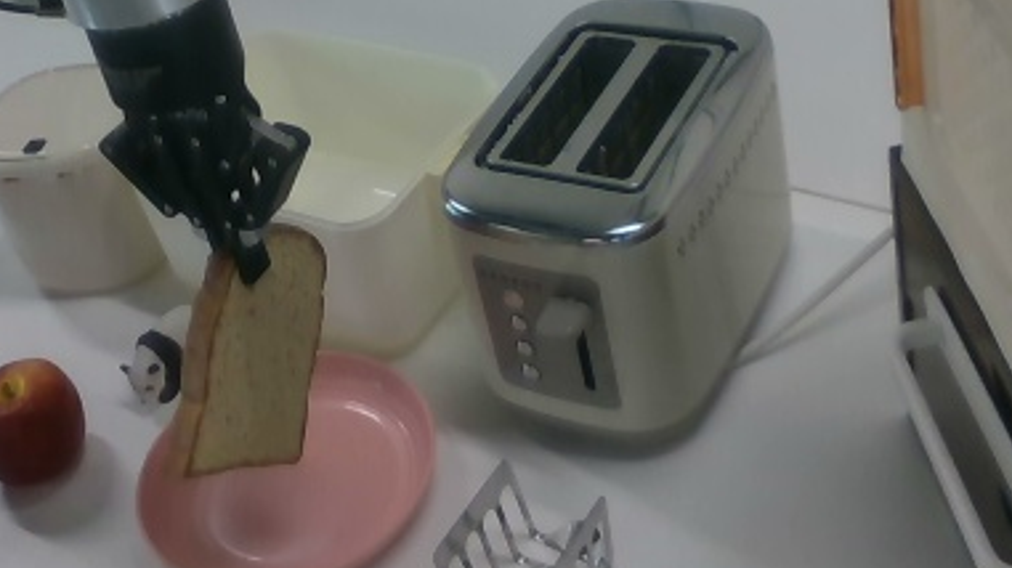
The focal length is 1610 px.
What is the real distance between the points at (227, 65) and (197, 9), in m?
0.033
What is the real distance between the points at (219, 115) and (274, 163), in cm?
3.9
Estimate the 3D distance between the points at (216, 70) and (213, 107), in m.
0.024
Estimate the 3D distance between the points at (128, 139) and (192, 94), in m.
0.091
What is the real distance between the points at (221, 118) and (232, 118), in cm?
0.6
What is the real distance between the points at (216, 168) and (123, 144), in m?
0.069
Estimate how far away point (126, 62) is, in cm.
81.4
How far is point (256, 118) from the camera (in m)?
0.848
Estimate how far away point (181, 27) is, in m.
0.807
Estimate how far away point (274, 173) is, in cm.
84.2
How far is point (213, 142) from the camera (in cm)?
85.2
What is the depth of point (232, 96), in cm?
83.6
